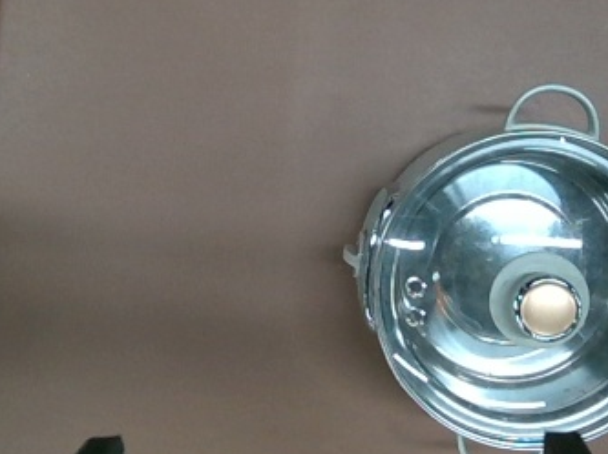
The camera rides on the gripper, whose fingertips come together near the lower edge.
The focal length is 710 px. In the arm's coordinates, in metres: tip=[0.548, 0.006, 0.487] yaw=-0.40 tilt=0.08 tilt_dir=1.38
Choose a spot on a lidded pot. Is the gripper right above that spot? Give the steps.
Lidded pot: pixel (528, 285)
Going straight down, the gripper lands at: (372, 245)
Offset right in the image ≈ 0.108 m
Offset up in the image ≈ -0.020 m
Image right, in the arm's axes = (cos(yaw), sin(yaw)) = (cos(-0.40), sin(-0.40)) = (0.921, -0.389)
Image up, in the arm's axes = (-sin(yaw), cos(yaw)) = (0.389, 0.921)
Move = offset right × image right + offset up × image up = 0.108 × (0.921, -0.389) + (-0.020) × (0.389, 0.921) = (0.092, -0.060) m
New position = tip + move = (0.548, 0.006) + (0.092, -0.060) = (0.640, -0.054) m
Length of the move = √(0.092² + (-0.060)²) = 0.110 m
Lined up (within 0.02 m)? 0.110 ≥ 0.02, so no
